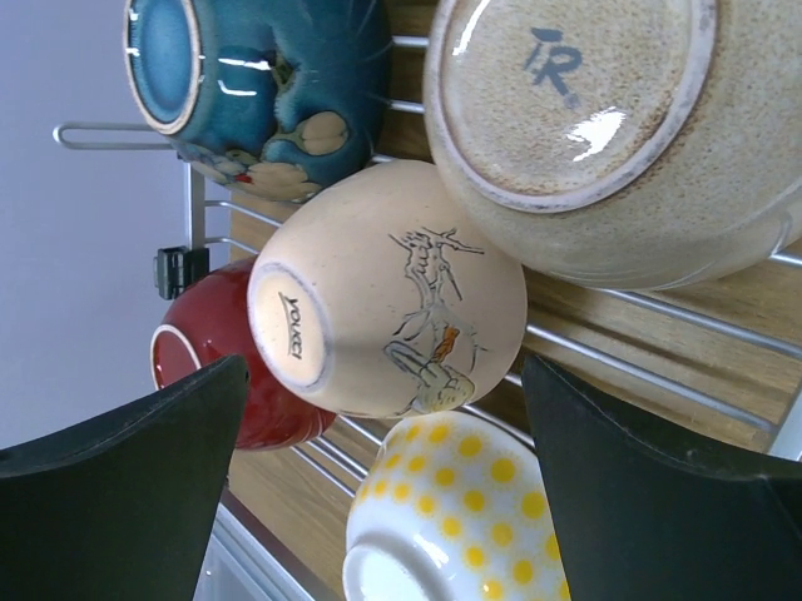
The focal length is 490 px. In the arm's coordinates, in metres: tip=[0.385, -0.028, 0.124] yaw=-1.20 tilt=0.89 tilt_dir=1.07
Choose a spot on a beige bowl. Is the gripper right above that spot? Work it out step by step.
Beige bowl: at (389, 309)
Going straight down, the gripper lands at: (420, 352)
Gap right in the picture ≈ -0.007 m
Gap up in the picture ≈ 0.015 m
Picture right, in the arm's axes = (cos(yaw), sin(yaw)) = (cos(-1.20), sin(-1.20)) = (0.362, -0.932)
Picture up, in the arm's axes = (-sin(yaw), cos(yaw)) = (0.932, 0.362)
Move = gap right · picture right + gap up · picture up = -0.007 · (0.362, -0.932) + 0.015 · (0.932, 0.362) = (0.011, 0.012) m
Target = tip + move = (0.385, -0.028) + (0.011, 0.012) = (0.396, -0.016) m
Length of the move = √(0.011² + 0.012²) = 0.016 m
Lined up (within 0.02 m)? 0.016 < 0.02, so yes
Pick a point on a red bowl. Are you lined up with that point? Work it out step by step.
Red bowl: at (204, 328)
Going straight down, the gripper lands at: (420, 352)
Gap right in the picture ≈ -0.130 m
Gap up in the picture ≈ -0.014 m (measured parallel to the ground, though from here the point appears above the landing spot)
Picture right, in the arm's axes = (cos(yaw), sin(yaw)) = (cos(-1.20), sin(-1.20)) = (0.362, -0.932)
Picture up, in the arm's axes = (-sin(yaw), cos(yaw)) = (0.932, 0.362)
Move = gap right · picture right + gap up · picture up = -0.130 · (0.362, -0.932) + (-0.014) · (0.932, 0.362) = (-0.060, 0.116) m
Target = tip + move = (0.385, -0.028) + (-0.060, 0.116) = (0.325, 0.088) m
Length of the move = √((-0.060)² + 0.116²) = 0.131 m
Lined up (within 0.02 m)? 0.131 ≥ 0.02, so no
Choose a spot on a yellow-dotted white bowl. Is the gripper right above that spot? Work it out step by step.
Yellow-dotted white bowl: at (449, 520)
Going straight down, the gripper lands at: (420, 352)
Gap right in the picture ≈ 0.008 m
Gap up in the picture ≈ -0.065 m
Picture right, in the arm's axes = (cos(yaw), sin(yaw)) = (cos(-1.20), sin(-1.20)) = (0.362, -0.932)
Picture up, in the arm's axes = (-sin(yaw), cos(yaw)) = (0.932, 0.362)
Move = gap right · picture right + gap up · picture up = 0.008 · (0.362, -0.932) + (-0.065) · (0.932, 0.362) = (-0.058, -0.031) m
Target = tip + move = (0.385, -0.028) + (-0.058, -0.031) = (0.327, -0.059) m
Length of the move = √((-0.058)² + (-0.031)²) = 0.066 m
Lined up (within 0.02 m)? 0.066 ≥ 0.02, so no
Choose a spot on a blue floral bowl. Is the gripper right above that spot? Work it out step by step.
Blue floral bowl: at (266, 90)
Going straight down, the gripper lands at: (420, 352)
Gap right in the picture ≈ -0.067 m
Gap up in the picture ≈ 0.088 m
Picture right, in the arm's axes = (cos(yaw), sin(yaw)) = (cos(-1.20), sin(-1.20)) = (0.362, -0.932)
Picture up, in the arm's axes = (-sin(yaw), cos(yaw)) = (0.932, 0.362)
Move = gap right · picture right + gap up · picture up = -0.067 · (0.362, -0.932) + 0.088 · (0.932, 0.362) = (0.058, 0.094) m
Target = tip + move = (0.385, -0.028) + (0.058, 0.094) = (0.443, 0.066) m
Length of the move = √(0.058² + 0.094²) = 0.110 m
Lined up (within 0.02 m)? 0.110 ≥ 0.02, so no
